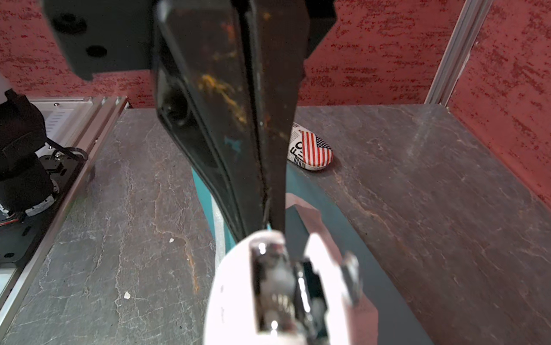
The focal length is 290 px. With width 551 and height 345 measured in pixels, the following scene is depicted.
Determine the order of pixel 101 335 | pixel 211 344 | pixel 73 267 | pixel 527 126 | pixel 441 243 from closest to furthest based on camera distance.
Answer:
1. pixel 211 344
2. pixel 101 335
3. pixel 73 267
4. pixel 441 243
5. pixel 527 126

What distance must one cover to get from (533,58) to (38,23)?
0.884 metres

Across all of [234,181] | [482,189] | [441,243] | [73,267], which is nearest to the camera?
[234,181]

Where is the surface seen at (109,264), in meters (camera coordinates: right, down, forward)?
(-0.202, 0.105, 0.340)

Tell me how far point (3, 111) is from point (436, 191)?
1.929 feet

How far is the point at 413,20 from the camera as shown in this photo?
0.628 meters

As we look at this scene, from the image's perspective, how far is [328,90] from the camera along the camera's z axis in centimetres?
69.5

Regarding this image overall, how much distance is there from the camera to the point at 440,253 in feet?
1.246

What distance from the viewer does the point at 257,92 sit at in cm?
8.9

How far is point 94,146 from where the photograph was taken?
1.682 ft

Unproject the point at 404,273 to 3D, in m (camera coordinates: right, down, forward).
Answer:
(0.157, 0.115, 0.356)

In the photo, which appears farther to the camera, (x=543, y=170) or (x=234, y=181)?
(x=543, y=170)

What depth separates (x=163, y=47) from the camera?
0.281 feet

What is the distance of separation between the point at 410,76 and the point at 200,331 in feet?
2.195

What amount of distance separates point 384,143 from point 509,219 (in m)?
0.219

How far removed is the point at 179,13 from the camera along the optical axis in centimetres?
7.7

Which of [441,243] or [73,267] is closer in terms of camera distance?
[73,267]

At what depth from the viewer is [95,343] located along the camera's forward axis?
0.275 m

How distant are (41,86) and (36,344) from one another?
0.547m

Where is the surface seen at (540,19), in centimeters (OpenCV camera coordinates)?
(42.9, -22.8, 50.2)

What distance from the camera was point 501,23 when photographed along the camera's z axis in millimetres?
574

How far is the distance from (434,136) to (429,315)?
1.231 ft

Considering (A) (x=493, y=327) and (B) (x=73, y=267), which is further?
(B) (x=73, y=267)
